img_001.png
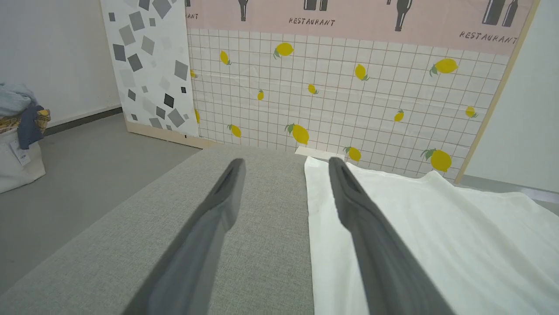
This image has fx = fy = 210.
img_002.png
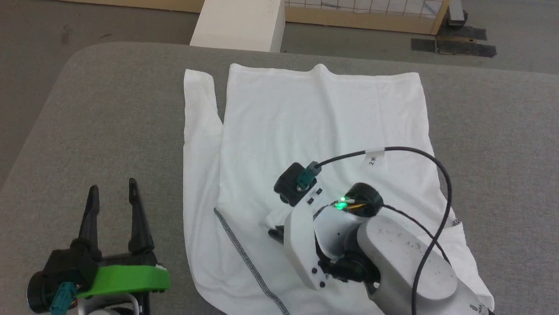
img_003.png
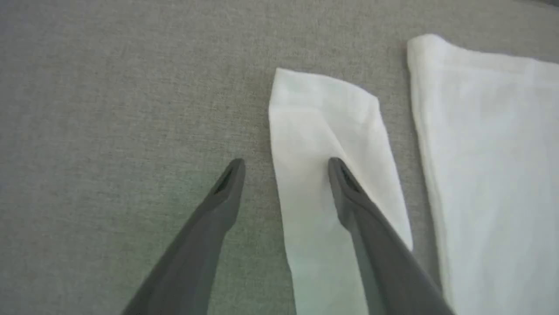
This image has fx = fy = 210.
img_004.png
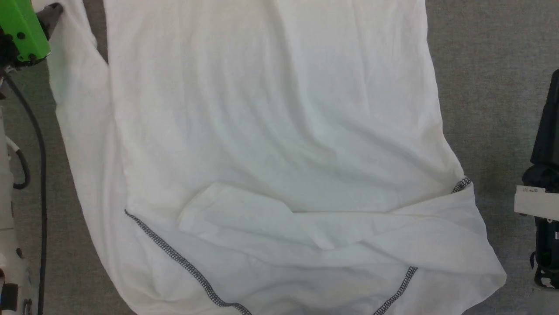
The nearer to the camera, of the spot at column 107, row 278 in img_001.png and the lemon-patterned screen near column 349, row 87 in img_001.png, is the spot at column 107, row 278 in img_001.png.
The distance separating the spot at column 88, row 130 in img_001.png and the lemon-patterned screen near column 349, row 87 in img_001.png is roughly 1.748 meters.
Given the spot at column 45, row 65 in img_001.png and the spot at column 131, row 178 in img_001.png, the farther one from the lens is the spot at column 45, row 65 in img_001.png.
